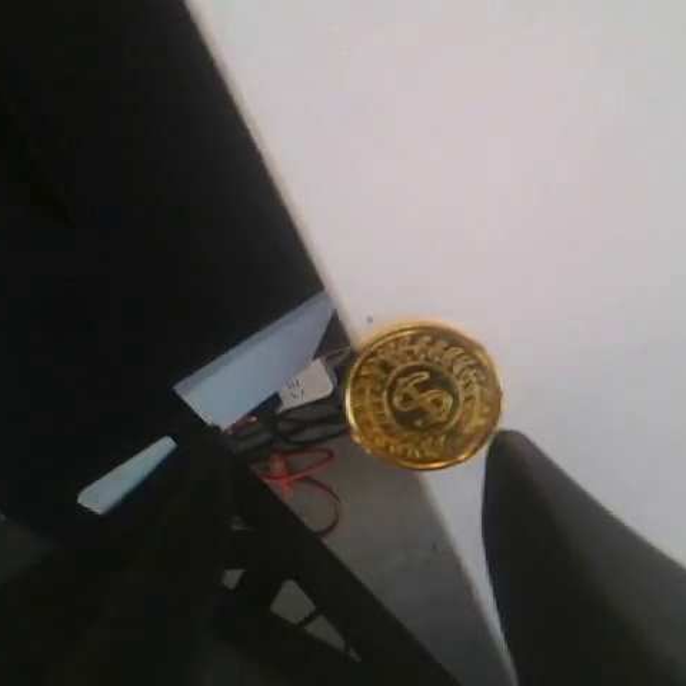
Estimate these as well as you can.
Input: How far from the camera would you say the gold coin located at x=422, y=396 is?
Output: Its depth is about 149 mm.
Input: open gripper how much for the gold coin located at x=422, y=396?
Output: Best guess: 33 mm.
